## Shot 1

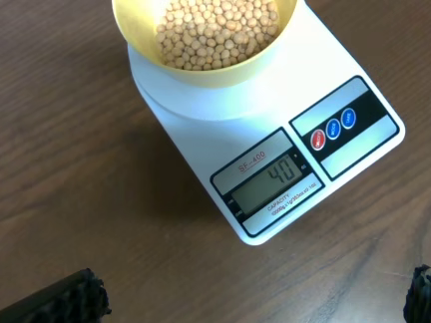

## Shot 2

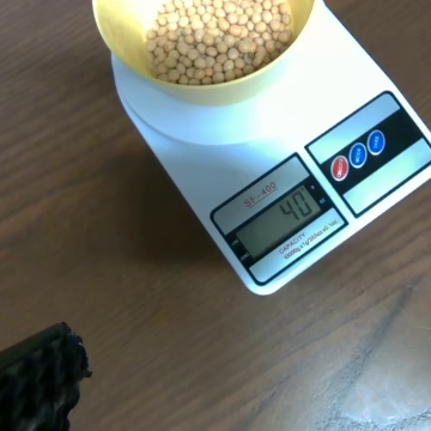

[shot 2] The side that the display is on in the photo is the right.
